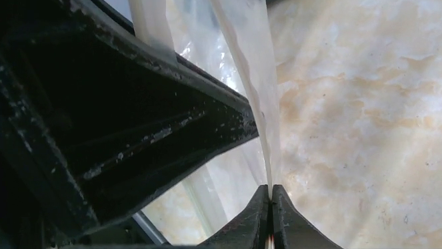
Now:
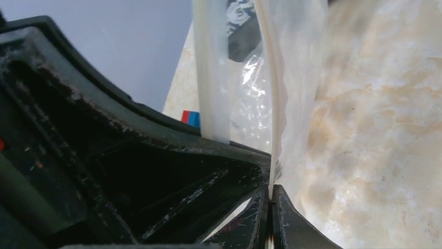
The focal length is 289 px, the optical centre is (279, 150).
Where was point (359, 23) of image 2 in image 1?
[340, 11]
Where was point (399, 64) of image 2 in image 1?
[374, 58]
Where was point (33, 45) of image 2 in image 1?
moved
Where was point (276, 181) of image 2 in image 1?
moved
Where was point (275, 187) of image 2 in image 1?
on the gripper
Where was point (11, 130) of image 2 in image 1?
moved
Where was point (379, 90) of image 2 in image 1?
[352, 80]
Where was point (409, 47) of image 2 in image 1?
[386, 43]
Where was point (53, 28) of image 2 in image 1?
moved
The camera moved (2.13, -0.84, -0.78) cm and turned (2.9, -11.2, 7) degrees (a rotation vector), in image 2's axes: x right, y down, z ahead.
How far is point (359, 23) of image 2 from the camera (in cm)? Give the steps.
Match in image 1: (340, 11)
Lens distortion: small
Corrected for the turn = (340, 11) rotated by (-2.9, 11.2, -7) degrees = (382, 11)
Shift in x = 382 - 359 = 23 px
Pixels from centre = 382 - 279 = 103 px
Depth = (focal length × move right - pixels from centre × move ahead) / shift = (289 × 2.13 - 103 × (-0.78)) / 23 = (615.57 - (-80.34)) / 23 = 695.91 / 23 = 30.3 cm
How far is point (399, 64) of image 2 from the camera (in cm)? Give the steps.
Match in image 1: (374, 58)
Lens distortion: small
Corrected for the turn = (374, 58) rotated by (-2.9, 11.2, -7) degrees = (427, 52)
Shift in x = 427 - 399 = 28 px
Pixels from centre = 427 - 279 = 148 px
Depth = (focal length × move right - pixels from centre × move ahead) / shift = (289 × 2.13 - 148 × (-0.78)) / 28 = (615.57 - (-115.44)) / 28 = 731.01 / 28 = 26.1 cm
